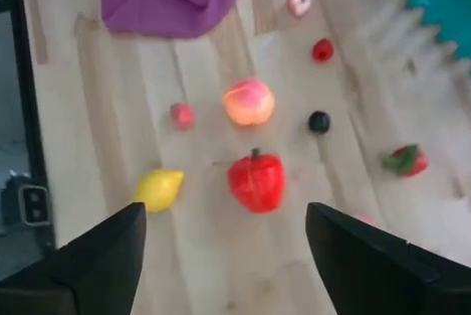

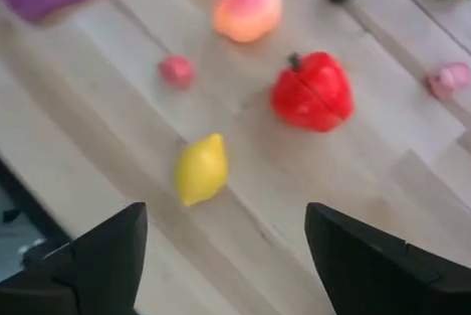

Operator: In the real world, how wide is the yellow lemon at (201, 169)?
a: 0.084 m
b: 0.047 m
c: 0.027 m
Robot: b
